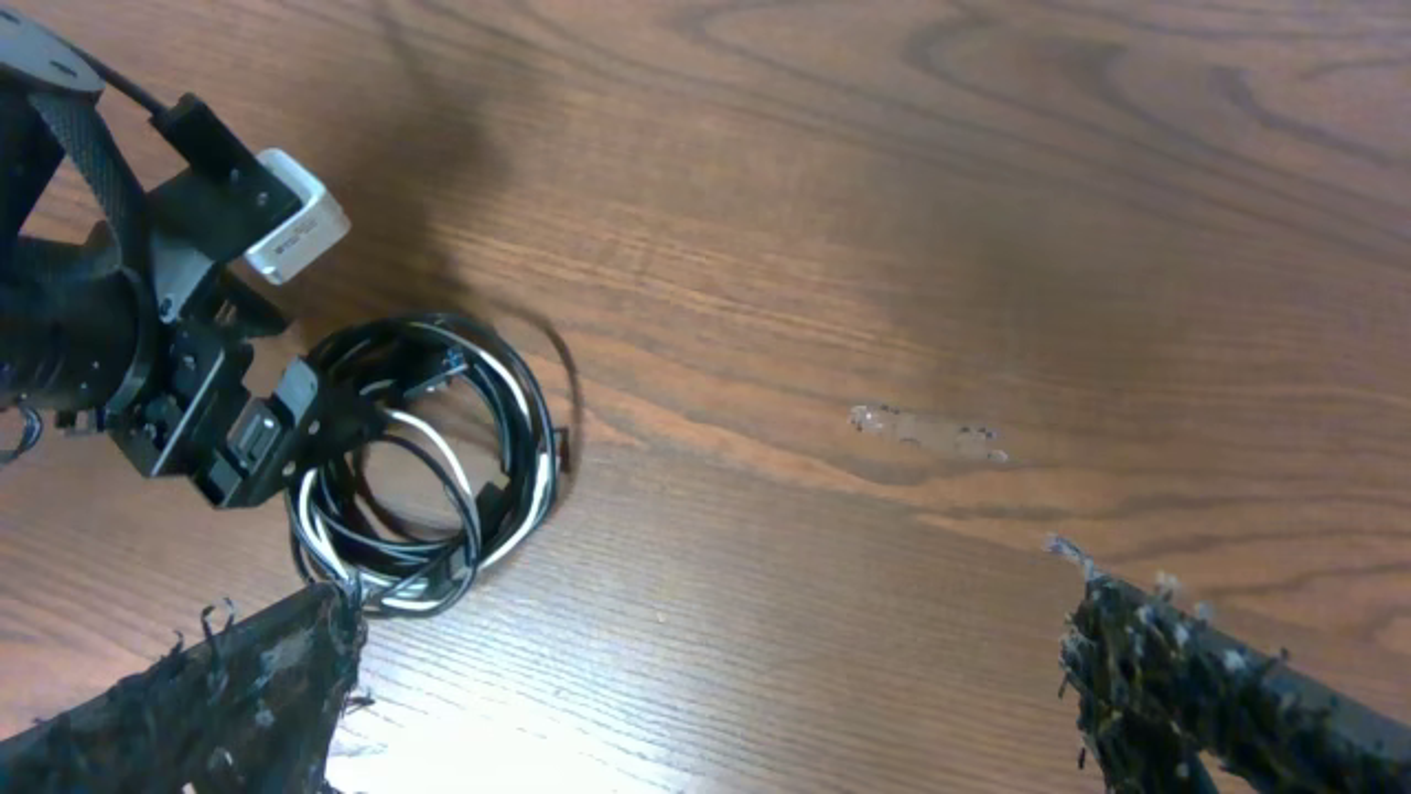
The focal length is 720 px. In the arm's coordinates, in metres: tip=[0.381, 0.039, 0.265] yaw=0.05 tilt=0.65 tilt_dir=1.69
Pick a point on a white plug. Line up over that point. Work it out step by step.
White plug: pixel (316, 228)
Where the gripper would land: (727, 582)
Error right in the image ~ -0.166 m
Error up in the image ~ 0.141 m
Image right, in the arm's axes = (cos(yaw), sin(yaw)) = (cos(0.05), sin(0.05)) = (0.999, 0.050)
Image up, in the arm's axes = (-sin(yaw), cos(yaw)) = (-0.050, 0.999)
Move = error right * image right + error up * image up = -0.166 * (0.999, 0.050) + 0.141 * (-0.050, 0.999) = (-0.173, 0.133) m
New position = tip + move = (0.381, 0.039) + (-0.173, 0.133) = (0.208, 0.172) m
Length of the move = sqrt((-0.173)**2 + 0.133**2) = 0.218 m
Lined up before the move (within 0.02 m)? 0.218 >= 0.02, so no
